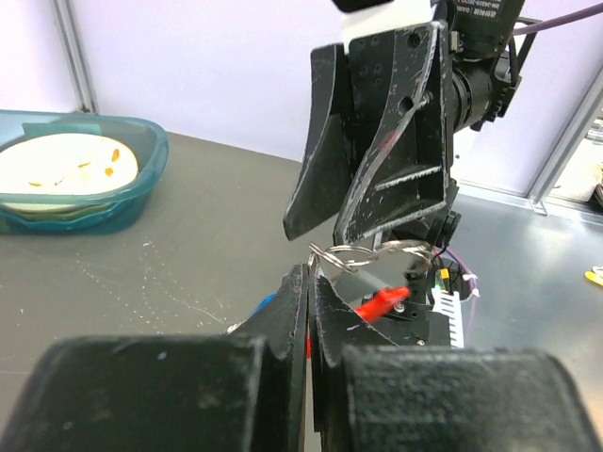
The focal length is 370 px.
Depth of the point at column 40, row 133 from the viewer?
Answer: approximately 61.7 centimetres
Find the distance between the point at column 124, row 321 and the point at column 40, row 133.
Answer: approximately 41.0 centimetres
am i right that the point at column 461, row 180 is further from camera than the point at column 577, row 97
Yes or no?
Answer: yes
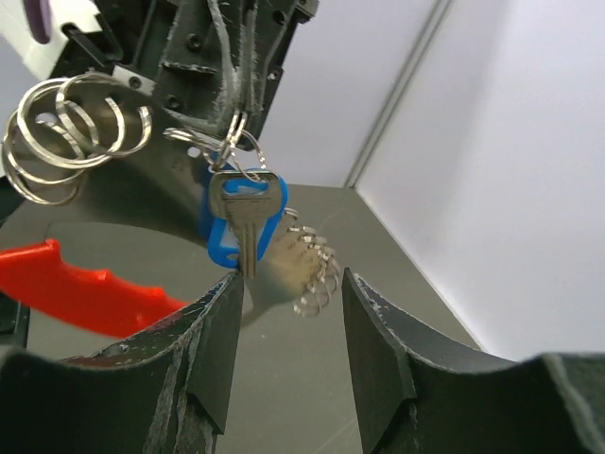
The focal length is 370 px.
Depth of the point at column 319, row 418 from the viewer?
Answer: approximately 47.6 centimetres
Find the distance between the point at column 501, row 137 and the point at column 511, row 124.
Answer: approximately 2.9 centimetres
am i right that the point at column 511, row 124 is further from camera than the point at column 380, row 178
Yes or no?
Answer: no
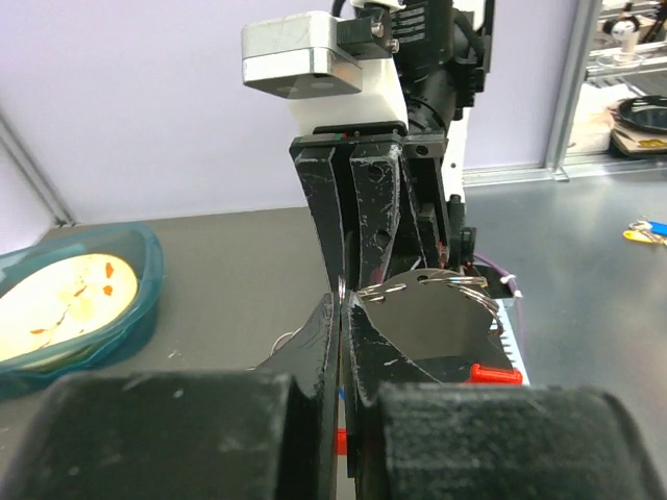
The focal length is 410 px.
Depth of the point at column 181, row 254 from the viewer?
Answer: approximately 70.8 centimetres
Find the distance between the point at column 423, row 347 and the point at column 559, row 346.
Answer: approximately 40.0 centimetres
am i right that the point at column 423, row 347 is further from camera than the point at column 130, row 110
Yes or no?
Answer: no
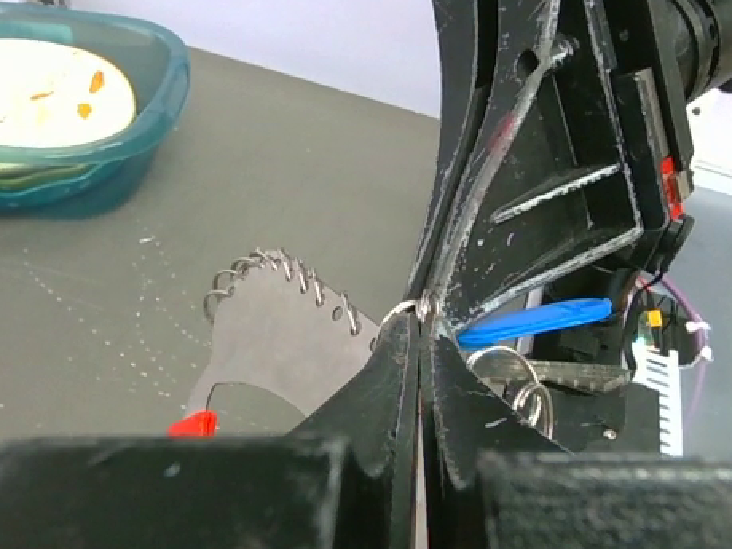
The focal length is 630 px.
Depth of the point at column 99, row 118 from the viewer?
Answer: approximately 57.7 centimetres
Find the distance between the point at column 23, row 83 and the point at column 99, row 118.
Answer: approximately 8.9 centimetres
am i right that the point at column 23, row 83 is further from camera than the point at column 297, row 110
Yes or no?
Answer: no
